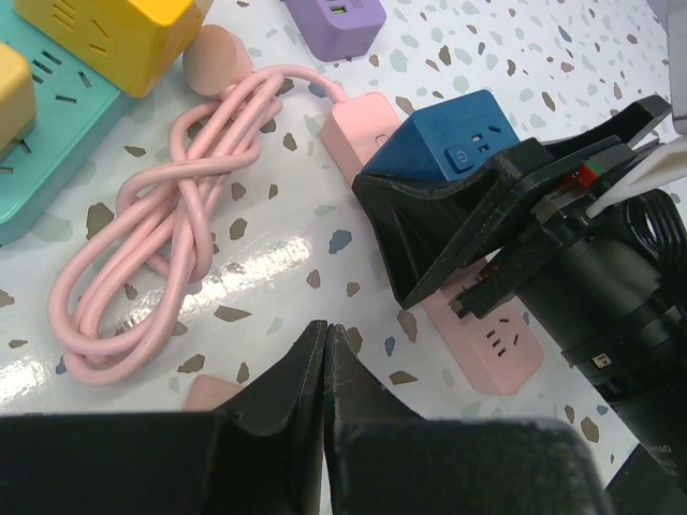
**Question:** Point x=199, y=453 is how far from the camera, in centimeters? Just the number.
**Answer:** 3.2

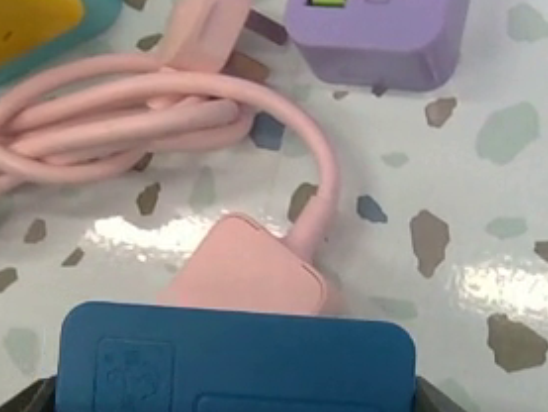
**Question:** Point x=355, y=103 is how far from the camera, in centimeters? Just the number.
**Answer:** 26.5

